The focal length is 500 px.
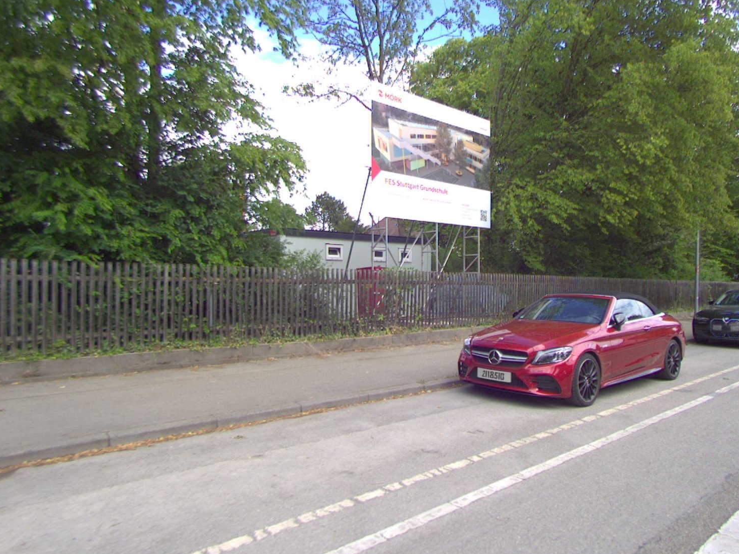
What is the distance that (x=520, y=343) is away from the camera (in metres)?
6.29

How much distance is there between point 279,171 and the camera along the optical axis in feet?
28.1

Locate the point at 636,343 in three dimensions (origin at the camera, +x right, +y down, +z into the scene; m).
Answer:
(3.82, 0.92, 7.01)

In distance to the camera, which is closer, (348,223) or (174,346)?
(174,346)

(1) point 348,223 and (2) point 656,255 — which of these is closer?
(2) point 656,255

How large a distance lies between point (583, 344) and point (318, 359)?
13.9ft

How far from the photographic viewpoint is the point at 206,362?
25.3 ft

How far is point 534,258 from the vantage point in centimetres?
1581

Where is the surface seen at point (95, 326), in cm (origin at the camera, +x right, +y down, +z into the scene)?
(-384, 66, 715)

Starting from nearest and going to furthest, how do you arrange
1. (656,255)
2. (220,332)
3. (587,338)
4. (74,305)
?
(587,338) < (74,305) < (220,332) < (656,255)

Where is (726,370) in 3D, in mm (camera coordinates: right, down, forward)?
(6294, 1592, 8592)

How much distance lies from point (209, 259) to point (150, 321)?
122cm

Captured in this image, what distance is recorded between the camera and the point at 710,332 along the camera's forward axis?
1251 centimetres

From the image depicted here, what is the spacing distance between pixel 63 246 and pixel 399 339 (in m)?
5.99

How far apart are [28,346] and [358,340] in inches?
203

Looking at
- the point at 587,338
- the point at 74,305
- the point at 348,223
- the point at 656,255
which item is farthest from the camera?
the point at 348,223

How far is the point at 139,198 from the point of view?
25.5ft

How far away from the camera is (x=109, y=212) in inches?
282

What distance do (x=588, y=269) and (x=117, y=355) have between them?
14.0 m

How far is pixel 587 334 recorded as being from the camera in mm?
6361

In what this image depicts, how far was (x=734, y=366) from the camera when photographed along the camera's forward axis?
8.99 metres

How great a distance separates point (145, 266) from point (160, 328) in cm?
91

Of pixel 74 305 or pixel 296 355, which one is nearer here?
pixel 74 305
